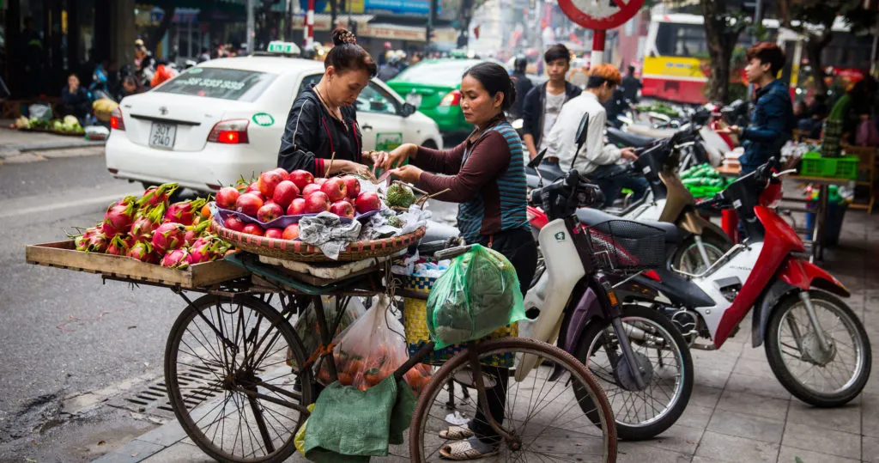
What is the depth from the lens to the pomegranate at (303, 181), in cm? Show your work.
Edges: (288, 175), (314, 181)
Actual size parallel to the image plane: about 9.8 cm
Apparent size = sqrt((314 - 288)^2 + (181 - 175)^2) = 27 px
Focal length: about 870 px
Distance from the camera = focal length * actual size / apparent size = 870 * 9.8 / 27 = 315.8 cm
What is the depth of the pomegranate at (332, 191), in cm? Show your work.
Edges: (320, 189), (347, 189)
Actual size parallel to the image plane: about 9.6 cm
Apparent size = 347 - 320 = 27 px
Distance from the camera = focal length * actual size / apparent size = 870 * 9.6 / 27 = 309.3 cm
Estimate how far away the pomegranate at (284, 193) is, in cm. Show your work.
Edges: (293, 182), (275, 202)
Actual size parallel to the image plane: about 9.8 cm
Apparent size = sqrt((293 - 275)^2 + (202 - 182)^2) = 27 px
Distance from the camera = focal length * actual size / apparent size = 870 * 9.8 / 27 = 315.8 cm
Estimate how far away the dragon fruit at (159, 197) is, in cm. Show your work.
Edges: (141, 196), (180, 191)
Actual size parallel to the image plane: about 16.0 cm
Apparent size = sqrt((180 - 141)^2 + (196 - 191)^2) = 39 px
Distance from the camera = focal length * actual size / apparent size = 870 * 16.0 / 39 = 356.9 cm
